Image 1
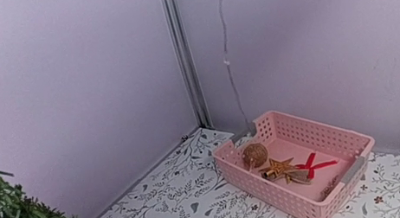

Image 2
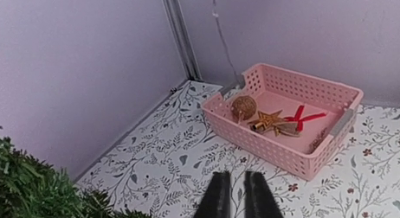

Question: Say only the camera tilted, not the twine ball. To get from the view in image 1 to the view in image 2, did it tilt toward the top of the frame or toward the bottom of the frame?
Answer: toward the bottom of the frame

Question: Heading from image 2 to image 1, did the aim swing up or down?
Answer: up

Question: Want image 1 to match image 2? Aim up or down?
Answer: down

